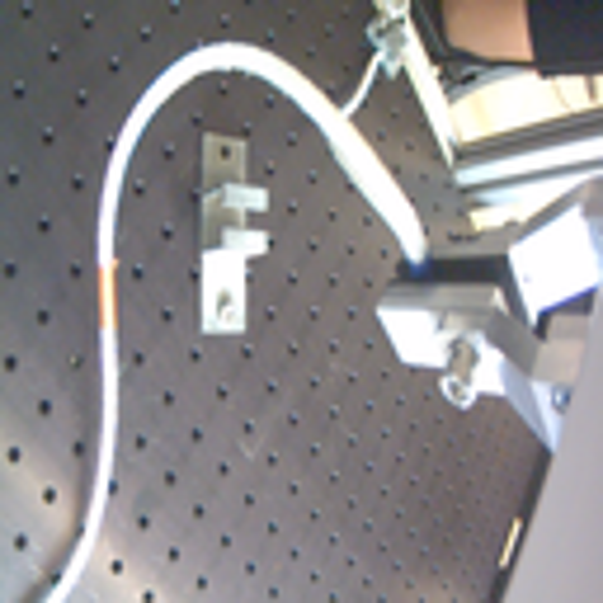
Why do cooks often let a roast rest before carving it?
Resting helps the meat hold on to its juices when it is sliced.

Tell me which of the point at <308, 134> and the point at <445, 497> is more distant from the lens.
The point at <445, 497>

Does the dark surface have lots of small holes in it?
Yes, it does.

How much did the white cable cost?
The photo can't tell us what the cable cost.

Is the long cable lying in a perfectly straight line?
No, it curves.

